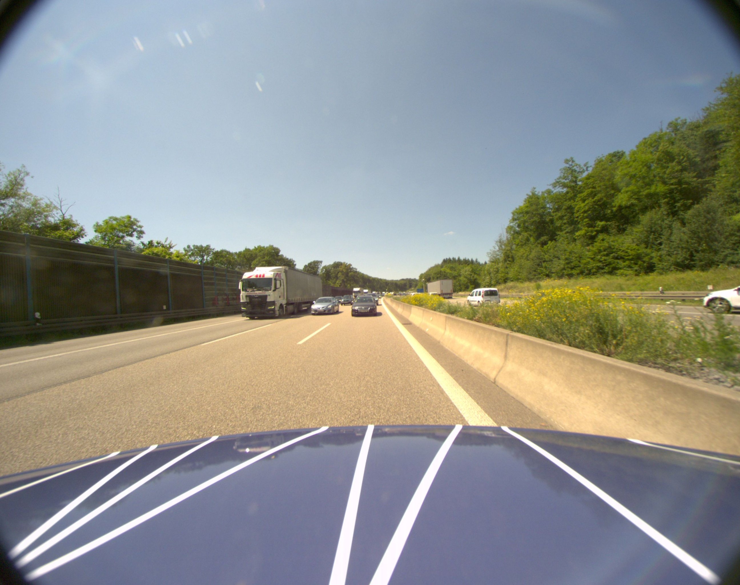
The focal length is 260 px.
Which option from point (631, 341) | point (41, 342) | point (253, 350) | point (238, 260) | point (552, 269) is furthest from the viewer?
point (238, 260)

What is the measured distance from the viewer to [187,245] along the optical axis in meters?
70.1

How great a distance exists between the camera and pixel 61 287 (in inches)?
513

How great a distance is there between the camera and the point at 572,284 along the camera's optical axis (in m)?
33.9

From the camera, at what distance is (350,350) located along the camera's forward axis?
779cm

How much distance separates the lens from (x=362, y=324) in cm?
1424

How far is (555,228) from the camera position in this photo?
167 feet

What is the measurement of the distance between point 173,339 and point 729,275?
36.4 meters

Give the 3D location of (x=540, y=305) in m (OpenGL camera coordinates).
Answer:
(2.93, -0.18, -4.49)

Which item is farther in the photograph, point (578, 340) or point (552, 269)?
point (552, 269)

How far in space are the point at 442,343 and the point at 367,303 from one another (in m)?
11.5

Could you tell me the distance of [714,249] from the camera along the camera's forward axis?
22.0m

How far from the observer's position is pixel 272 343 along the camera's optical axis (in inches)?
371

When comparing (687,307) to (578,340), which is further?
(687,307)

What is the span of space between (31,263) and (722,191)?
48711 millimetres

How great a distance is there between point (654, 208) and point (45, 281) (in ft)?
174

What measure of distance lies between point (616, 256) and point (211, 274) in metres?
44.6

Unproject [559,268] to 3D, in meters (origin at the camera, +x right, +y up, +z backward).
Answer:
(27.93, 4.01, -38.65)

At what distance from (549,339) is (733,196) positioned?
106 ft

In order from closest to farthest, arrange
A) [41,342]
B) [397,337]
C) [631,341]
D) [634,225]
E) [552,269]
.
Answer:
1. [631,341]
2. [397,337]
3. [41,342]
4. [634,225]
5. [552,269]

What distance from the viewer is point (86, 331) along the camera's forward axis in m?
13.7

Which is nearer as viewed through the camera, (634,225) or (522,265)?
(634,225)

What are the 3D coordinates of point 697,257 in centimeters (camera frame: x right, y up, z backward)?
(2865, 334, -2285)
